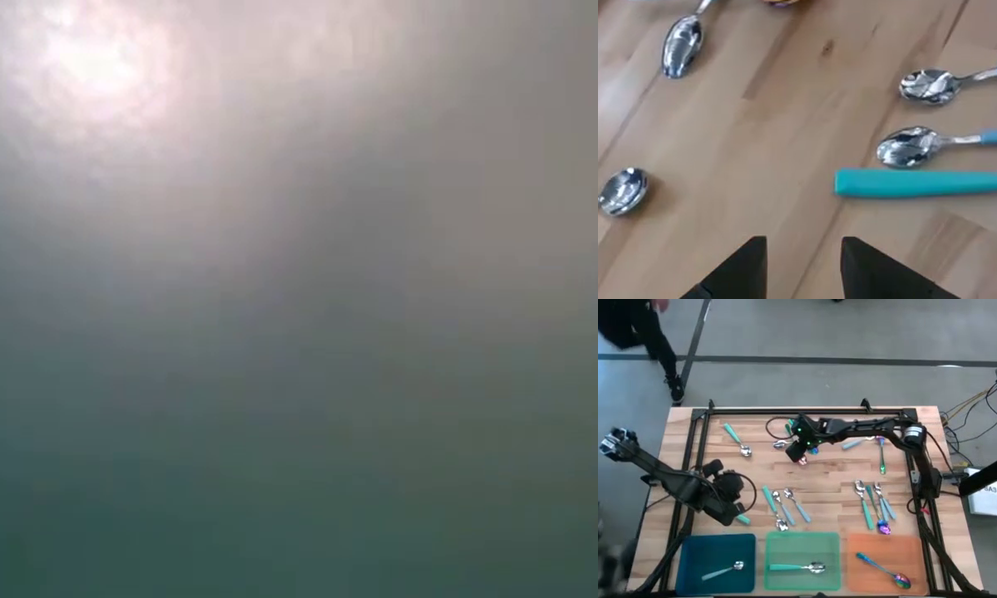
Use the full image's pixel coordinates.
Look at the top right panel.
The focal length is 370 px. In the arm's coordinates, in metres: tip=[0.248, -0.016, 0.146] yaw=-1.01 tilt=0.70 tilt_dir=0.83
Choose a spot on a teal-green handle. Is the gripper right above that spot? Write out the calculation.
Teal-green handle: at (975, 184)
Where the gripper would land: (838, 286)
Offset right in the image ≈ 0.094 m
Offset up in the image ≈ 0.063 m
Image right, in the arm's axes = (cos(yaw), sin(yaw)) = (cos(-1.01), sin(-1.01)) = (0.532, -0.847)
Image up, in the arm's axes = (-sin(yaw), cos(yaw)) = (0.847, 0.532)
Move = offset right × image right + offset up × image up = 0.094 × (0.532, -0.847) + 0.063 × (0.847, 0.532) = (0.103, -0.046) m
New position = tip + move = (0.248, -0.016) + (0.103, -0.046) = (0.351, -0.062) m
Length of the move = √(0.103² + (-0.046)²) = 0.113 m
Lined up (within 0.02 m)? 0.113 ≥ 0.02, so no
